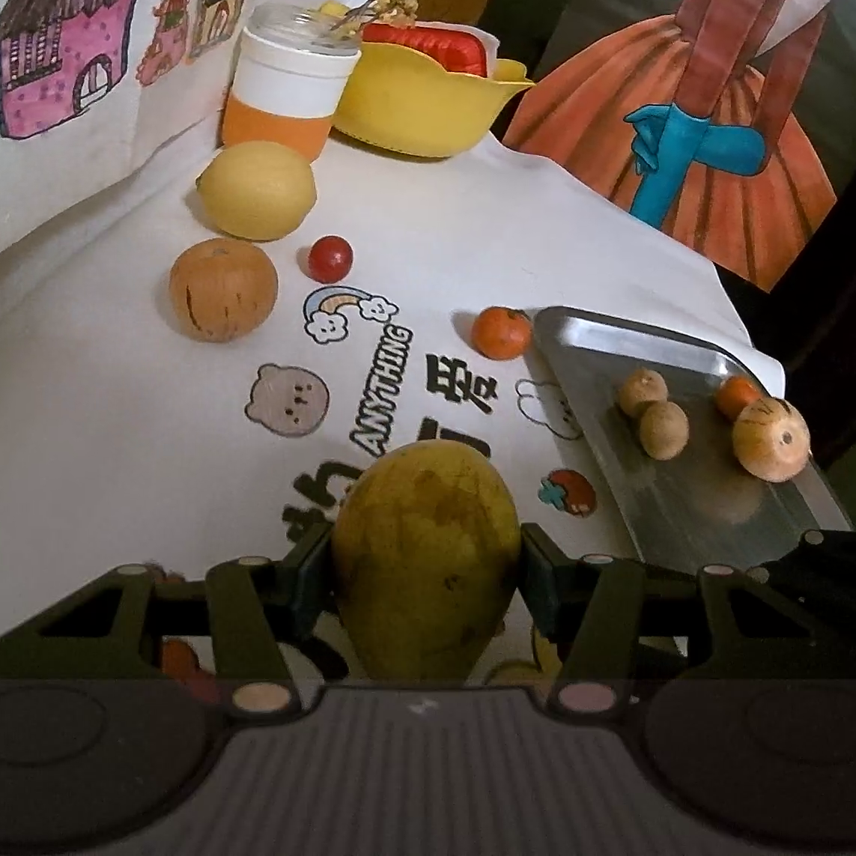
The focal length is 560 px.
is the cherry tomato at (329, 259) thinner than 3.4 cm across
yes

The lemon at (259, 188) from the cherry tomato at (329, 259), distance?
~5.3 cm

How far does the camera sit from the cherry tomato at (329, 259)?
~27.6 cm

